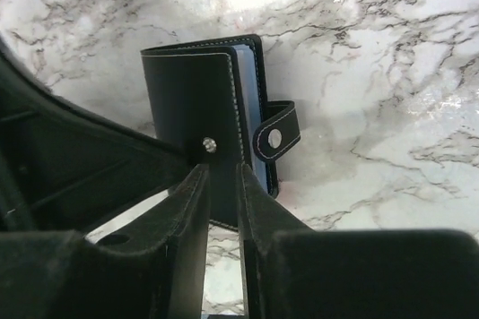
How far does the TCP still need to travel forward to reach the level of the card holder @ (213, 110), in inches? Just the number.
1.5
